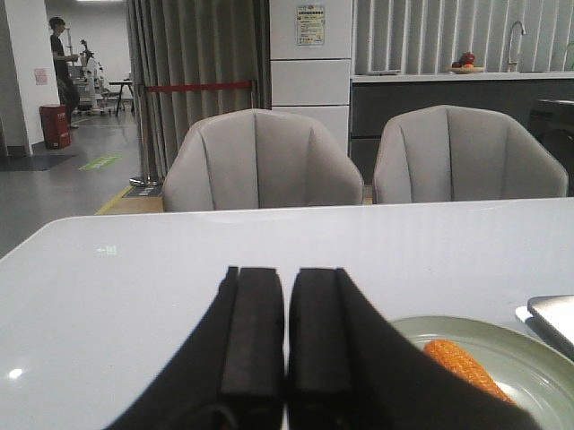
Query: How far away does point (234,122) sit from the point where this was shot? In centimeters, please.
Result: 115.5 cm.
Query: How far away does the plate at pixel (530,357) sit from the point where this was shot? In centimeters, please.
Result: 39.9 cm.
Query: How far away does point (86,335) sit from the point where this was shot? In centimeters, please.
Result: 47.8 cm.
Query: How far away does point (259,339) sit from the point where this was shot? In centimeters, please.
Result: 8.4 cm.
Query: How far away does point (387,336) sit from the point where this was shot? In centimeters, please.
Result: 8.3 cm.
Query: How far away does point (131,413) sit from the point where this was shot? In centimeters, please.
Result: 6.5 cm.
